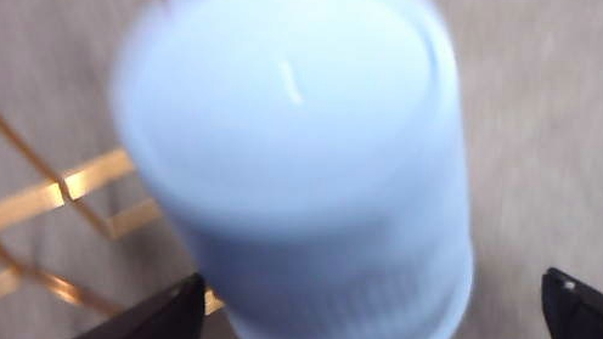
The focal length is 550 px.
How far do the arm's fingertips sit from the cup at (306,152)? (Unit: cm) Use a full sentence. From the fingertips, the distance to the cup at (306,152) comes to 6.0 cm.
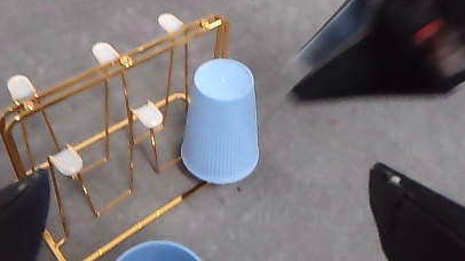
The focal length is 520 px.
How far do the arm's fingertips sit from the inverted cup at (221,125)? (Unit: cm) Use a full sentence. From the fingertips, the distance to the inverted cup at (221,125) comes to 35.9 cm.
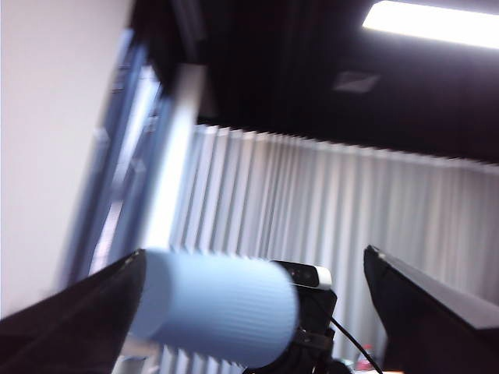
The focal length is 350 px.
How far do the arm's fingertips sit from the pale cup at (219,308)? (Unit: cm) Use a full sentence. From the fingertips, the distance to the pale cup at (219,308) comes to 7.9 cm.
